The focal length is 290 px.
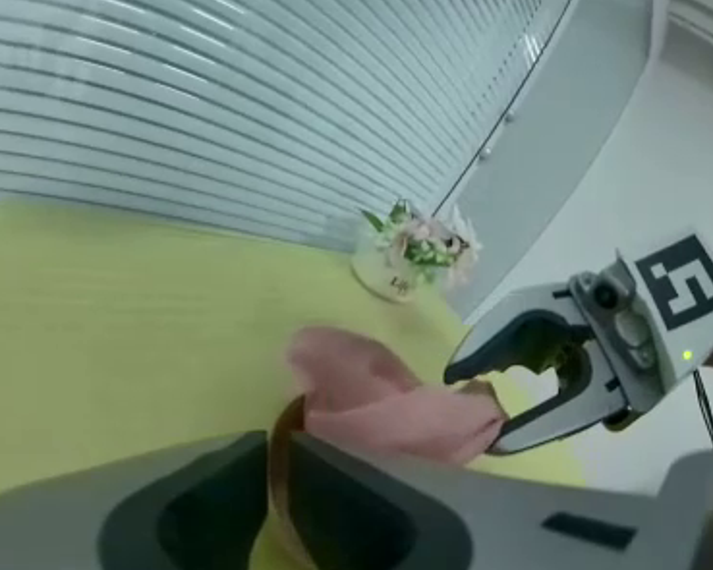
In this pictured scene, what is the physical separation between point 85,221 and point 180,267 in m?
0.121

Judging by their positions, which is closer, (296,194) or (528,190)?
(296,194)

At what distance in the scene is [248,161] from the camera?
351 mm

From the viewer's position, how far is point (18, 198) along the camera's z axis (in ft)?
0.568

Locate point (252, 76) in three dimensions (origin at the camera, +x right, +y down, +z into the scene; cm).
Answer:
(-10.7, -24.4, 28.1)

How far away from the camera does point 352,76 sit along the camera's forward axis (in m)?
0.360

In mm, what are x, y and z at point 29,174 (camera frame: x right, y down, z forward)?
(-334, -126, 175)

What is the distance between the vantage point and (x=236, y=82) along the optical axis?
27.5 cm

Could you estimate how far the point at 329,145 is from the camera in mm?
416

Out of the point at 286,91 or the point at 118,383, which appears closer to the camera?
the point at 118,383

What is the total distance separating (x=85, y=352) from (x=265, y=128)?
0.328 metres

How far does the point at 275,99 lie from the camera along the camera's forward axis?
31.8 centimetres

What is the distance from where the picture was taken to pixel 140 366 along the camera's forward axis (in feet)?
0.530

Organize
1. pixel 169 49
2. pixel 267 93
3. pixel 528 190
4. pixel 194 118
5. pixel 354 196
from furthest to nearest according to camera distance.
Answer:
pixel 528 190
pixel 354 196
pixel 267 93
pixel 194 118
pixel 169 49

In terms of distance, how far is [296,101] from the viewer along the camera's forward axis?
33.7cm

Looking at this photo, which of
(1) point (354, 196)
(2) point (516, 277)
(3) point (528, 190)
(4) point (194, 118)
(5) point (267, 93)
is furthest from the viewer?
(2) point (516, 277)

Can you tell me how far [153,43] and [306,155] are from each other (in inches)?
9.71

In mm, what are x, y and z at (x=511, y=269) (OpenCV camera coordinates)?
(697, -70, 1308)

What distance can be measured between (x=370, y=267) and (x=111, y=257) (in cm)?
36.9

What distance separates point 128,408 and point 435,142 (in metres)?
0.622

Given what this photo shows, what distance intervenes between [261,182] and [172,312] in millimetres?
243

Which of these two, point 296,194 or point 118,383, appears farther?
point 296,194

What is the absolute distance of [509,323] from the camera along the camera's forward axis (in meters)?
0.214
